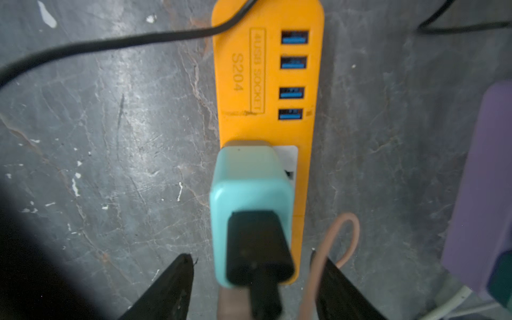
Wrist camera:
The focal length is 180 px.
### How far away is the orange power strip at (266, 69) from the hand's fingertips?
9.0 cm

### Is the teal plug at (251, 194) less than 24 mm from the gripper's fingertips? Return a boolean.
false

